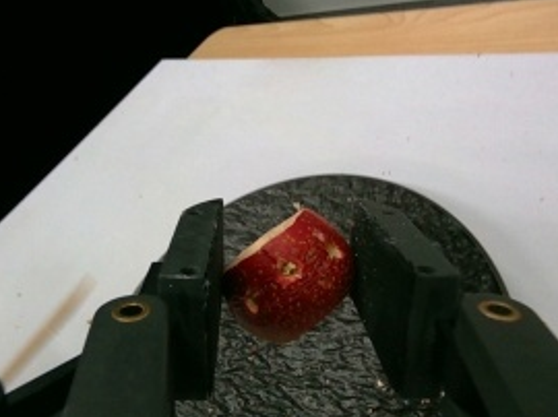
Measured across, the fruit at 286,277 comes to 2.9 cm.
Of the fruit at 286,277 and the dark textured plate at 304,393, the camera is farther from the dark textured plate.
